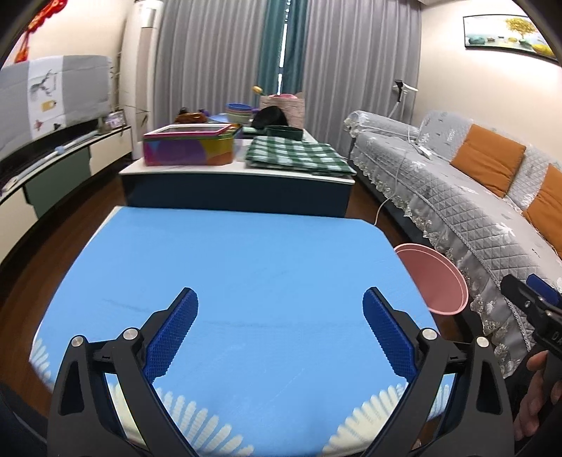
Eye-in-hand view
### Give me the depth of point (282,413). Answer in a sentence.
I'd estimate 17.3 cm.

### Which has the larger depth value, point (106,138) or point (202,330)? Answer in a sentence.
Point (106,138) is more distant.

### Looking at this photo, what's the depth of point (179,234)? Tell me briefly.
41.2 cm, roughly.

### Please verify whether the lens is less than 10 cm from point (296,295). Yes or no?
No

